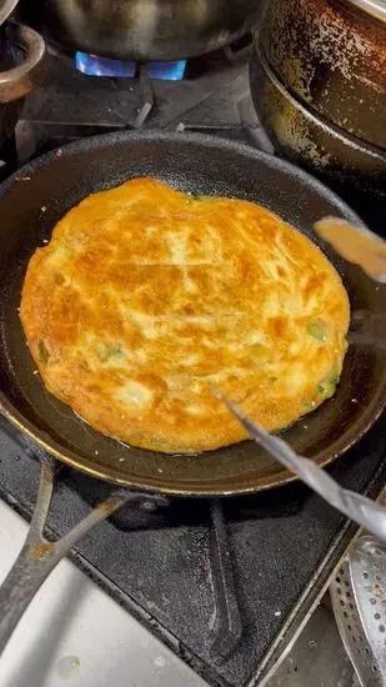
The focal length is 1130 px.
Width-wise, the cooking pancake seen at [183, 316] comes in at twenty-one centimetres.
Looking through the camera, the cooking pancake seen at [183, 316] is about seventy-five centimetres away.
